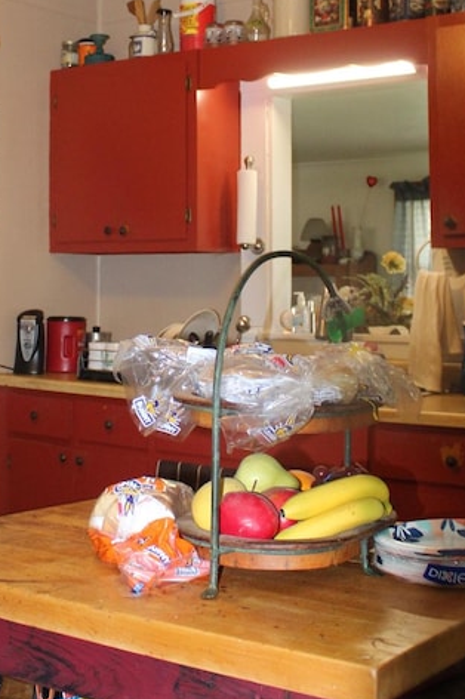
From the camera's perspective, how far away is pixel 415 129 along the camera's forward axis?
3.87 metres

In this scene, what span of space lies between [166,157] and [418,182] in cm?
91

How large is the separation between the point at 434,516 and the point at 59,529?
164cm

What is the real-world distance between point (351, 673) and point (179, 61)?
3125mm

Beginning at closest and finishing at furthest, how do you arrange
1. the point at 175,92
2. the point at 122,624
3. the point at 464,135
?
the point at 122,624, the point at 464,135, the point at 175,92

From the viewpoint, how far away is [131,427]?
12.6 feet

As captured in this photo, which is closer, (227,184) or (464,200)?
(464,200)

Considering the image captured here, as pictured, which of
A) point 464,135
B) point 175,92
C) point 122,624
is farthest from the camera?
point 175,92

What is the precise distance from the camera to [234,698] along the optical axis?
143 cm

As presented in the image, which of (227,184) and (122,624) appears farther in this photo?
(227,184)

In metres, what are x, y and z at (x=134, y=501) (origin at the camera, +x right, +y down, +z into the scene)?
(-0.14, 0.22, 1.64)

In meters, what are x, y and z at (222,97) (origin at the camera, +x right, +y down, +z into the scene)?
(-0.03, -0.94, 4.11)

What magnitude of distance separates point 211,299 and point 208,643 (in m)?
3.01

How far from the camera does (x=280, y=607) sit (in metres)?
1.48

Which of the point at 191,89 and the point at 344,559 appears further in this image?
the point at 191,89

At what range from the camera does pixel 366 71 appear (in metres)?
3.87

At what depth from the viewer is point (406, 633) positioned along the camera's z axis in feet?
4.51

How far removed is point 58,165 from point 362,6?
137 centimetres

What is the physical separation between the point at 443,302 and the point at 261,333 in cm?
74

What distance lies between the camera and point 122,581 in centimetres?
158

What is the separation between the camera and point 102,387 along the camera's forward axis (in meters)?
3.90

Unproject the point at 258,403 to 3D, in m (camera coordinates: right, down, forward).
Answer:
(0.04, 0.07, 1.58)

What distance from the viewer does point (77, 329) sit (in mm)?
4336
